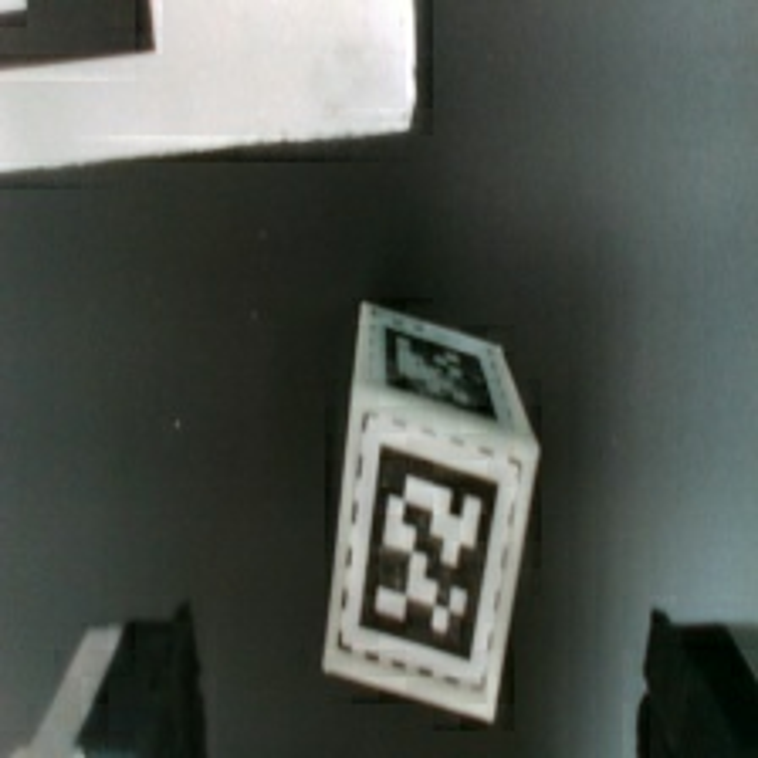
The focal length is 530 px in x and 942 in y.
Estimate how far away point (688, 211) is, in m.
0.109
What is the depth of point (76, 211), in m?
0.109
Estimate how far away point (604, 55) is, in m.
0.104
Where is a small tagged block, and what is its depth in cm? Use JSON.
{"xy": [441, 455], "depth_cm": 8.6}
